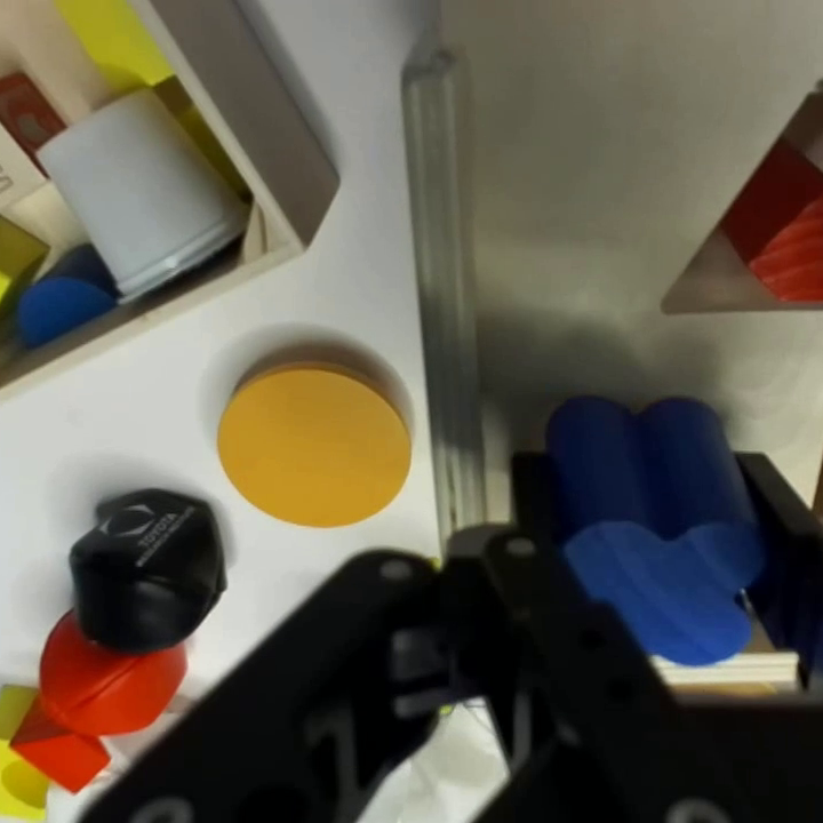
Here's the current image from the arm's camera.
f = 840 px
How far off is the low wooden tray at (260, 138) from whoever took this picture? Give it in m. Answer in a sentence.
Looking through the camera, the low wooden tray at (260, 138) is about 0.223 m away.

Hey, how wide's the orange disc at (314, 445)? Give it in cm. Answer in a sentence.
The width across the orange disc at (314, 445) works out to 7.0 cm.

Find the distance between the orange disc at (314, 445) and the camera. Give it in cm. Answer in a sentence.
Measured from the camera, the orange disc at (314, 445) is 30.8 cm away.

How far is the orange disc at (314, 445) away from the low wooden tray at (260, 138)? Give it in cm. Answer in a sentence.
Between the orange disc at (314, 445) and the low wooden tray at (260, 138), the distance is 12.0 cm.

